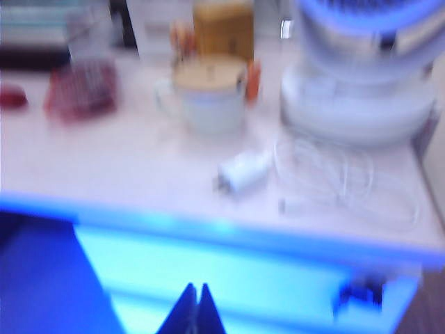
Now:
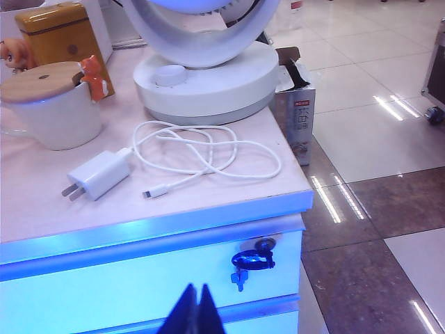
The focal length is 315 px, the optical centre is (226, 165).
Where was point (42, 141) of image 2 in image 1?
[193, 124]
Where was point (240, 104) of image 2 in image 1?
[385, 133]
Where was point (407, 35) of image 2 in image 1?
out of view
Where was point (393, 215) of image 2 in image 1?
out of view
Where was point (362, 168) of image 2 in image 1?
out of view
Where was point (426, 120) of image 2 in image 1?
out of view
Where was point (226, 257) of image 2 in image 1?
[333, 275]
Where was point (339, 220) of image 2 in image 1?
hidden
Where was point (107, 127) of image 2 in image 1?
[246, 121]
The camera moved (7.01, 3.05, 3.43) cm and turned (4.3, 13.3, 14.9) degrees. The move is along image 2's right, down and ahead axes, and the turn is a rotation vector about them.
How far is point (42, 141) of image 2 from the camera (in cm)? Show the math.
In image 1: (193, 124)
Lens distortion: small
With the camera's turn undone = (193, 124) rotated by (-4.3, -13.3, -14.9) degrees = (110, 166)
Parallax in x = 110 - 42 = 68 px
Pixels from centre = 110 - 226 = -116 px
Depth = (focal length × move right - pixels from centre × move ahead) / parallax = (315 × 7.01 - (-116) × 3.43) / 68 = (2208.15 - (-397.88)) / 68 = 2606.03 / 68 = 38.3 cm
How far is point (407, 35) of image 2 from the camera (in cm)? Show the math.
In image 1: out of view, so can't triangulate
Depth by eye ≈ 281.6 cm
